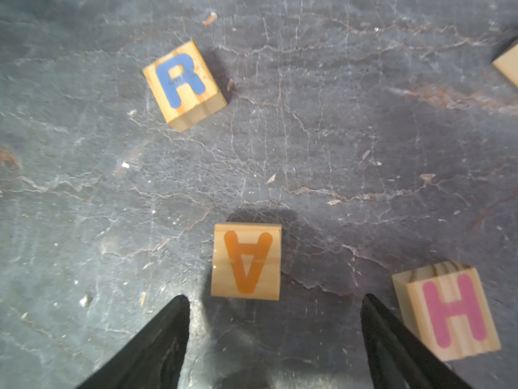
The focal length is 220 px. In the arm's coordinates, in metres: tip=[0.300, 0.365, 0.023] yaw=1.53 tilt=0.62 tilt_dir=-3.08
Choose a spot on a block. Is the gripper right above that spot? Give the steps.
Block: at (245, 261)
Where the gripper would land: (278, 302)
Error right in the image ≈ -0.014 m
Error up in the image ≈ 0.020 m
Image right, in the arm's axes = (cos(yaw), sin(yaw)) = (cos(1.53), sin(1.53)) = (0.041, 0.999)
Image up, in the arm's axes = (-sin(yaw), cos(yaw)) = (-0.999, 0.041)
Move = error right × image right + error up × image up = -0.014 × (0.041, 0.999) + 0.020 × (-0.999, 0.041) = (-0.021, -0.013) m
Goal = tip + move = (0.300, 0.365) + (-0.021, -0.013) = (0.279, 0.352) m
Length of the move = √((-0.021)² + (-0.013)²) = 0.025 m
Lined up (within 0.02 m)? 0.025 ≥ 0.02, so no
